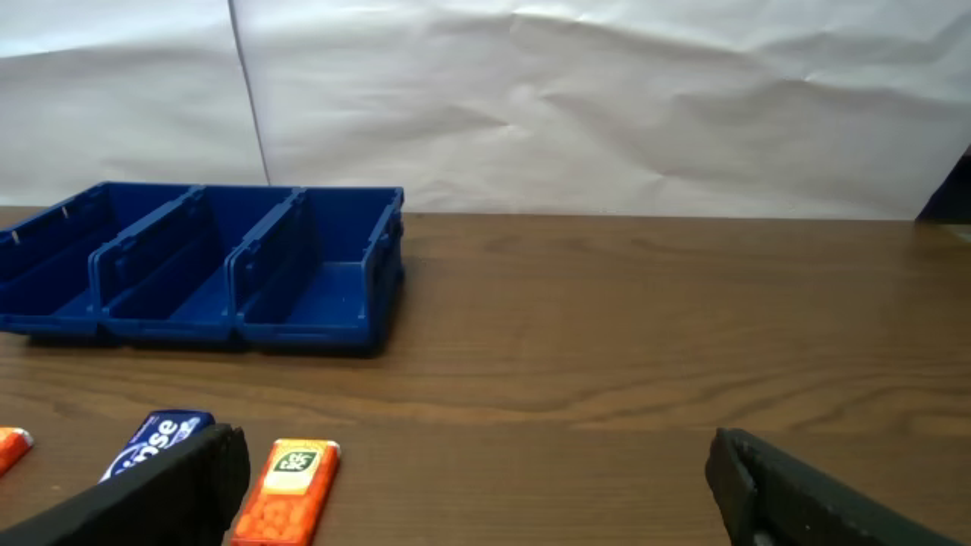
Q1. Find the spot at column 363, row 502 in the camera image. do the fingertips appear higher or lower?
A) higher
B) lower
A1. A

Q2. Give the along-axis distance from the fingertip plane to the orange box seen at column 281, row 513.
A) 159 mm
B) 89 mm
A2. B

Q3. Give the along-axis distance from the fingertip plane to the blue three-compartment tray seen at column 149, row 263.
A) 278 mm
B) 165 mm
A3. A

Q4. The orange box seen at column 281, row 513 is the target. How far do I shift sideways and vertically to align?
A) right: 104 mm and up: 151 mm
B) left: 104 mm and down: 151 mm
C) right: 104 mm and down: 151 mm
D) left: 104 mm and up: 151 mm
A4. B

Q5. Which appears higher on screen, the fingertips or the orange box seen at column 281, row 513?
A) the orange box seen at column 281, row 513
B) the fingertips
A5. B

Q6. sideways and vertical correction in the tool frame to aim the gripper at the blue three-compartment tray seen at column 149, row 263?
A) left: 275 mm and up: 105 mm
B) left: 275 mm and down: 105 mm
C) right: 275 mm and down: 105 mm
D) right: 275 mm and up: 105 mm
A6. B

